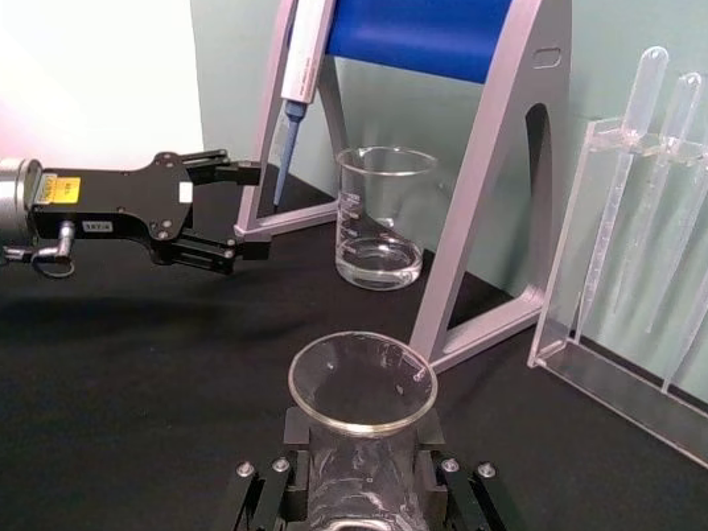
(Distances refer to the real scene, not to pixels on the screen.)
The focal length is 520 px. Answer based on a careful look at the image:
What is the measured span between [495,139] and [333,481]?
243 mm

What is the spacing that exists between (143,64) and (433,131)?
619 mm

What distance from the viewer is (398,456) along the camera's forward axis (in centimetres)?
14.8

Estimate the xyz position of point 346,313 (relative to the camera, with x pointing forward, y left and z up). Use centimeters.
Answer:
(45.2, 0.7, -4.2)

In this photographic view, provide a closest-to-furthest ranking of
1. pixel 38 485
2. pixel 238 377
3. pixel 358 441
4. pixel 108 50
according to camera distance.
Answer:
pixel 358 441
pixel 38 485
pixel 238 377
pixel 108 50

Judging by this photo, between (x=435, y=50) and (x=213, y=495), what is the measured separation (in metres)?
0.321

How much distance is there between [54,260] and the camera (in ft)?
0.995

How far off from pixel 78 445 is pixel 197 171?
196 millimetres

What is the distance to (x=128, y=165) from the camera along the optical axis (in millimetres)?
960

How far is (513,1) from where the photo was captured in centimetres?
30.9

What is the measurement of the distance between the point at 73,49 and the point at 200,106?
0.232m

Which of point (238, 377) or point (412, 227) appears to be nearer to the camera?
point (238, 377)

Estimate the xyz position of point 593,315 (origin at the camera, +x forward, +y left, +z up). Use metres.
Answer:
(0.429, -0.195, -0.040)

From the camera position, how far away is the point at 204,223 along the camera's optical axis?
60.6 cm

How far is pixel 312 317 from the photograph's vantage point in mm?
443

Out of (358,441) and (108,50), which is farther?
(108,50)

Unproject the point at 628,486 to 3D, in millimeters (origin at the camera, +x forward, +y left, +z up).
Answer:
(305, -159, -128)

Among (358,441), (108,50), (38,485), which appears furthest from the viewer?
(108,50)

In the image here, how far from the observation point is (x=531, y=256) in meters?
0.444

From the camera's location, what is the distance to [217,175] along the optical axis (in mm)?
381

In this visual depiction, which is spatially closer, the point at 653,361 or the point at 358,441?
the point at 358,441

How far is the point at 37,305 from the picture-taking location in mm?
437

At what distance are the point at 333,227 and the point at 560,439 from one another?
0.357 metres
